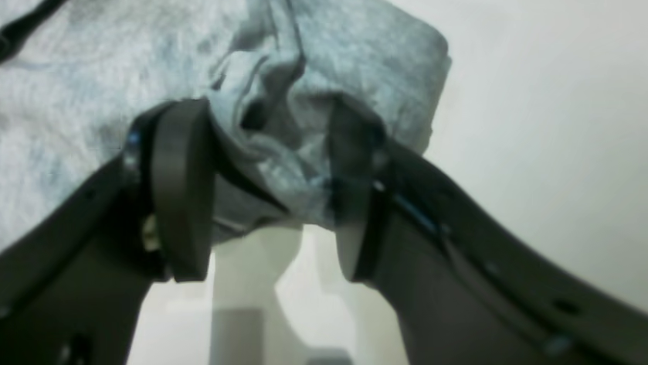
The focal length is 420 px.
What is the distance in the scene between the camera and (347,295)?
0.115 m

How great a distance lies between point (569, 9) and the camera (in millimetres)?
104

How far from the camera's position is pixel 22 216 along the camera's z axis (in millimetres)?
127

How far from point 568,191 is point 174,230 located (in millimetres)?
89

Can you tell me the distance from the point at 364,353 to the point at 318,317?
14 millimetres

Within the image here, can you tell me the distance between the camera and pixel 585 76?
0.103 metres

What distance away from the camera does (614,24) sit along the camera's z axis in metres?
0.101

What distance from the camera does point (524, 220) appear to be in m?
0.105

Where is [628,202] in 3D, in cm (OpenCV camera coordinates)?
(6.8, 0.4, 10.0)

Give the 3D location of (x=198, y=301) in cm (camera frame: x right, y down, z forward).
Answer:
(-3.7, 3.5, 12.5)

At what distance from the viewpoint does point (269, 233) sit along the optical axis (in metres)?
0.121

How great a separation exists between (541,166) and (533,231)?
15mm

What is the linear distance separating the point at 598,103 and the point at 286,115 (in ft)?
0.241

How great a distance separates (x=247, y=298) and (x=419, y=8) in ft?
0.302

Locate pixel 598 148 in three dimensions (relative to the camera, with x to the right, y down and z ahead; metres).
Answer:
(0.063, -0.008, 0.102)

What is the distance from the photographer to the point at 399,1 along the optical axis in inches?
4.40

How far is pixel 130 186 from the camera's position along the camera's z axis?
7.9cm

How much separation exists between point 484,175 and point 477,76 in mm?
25
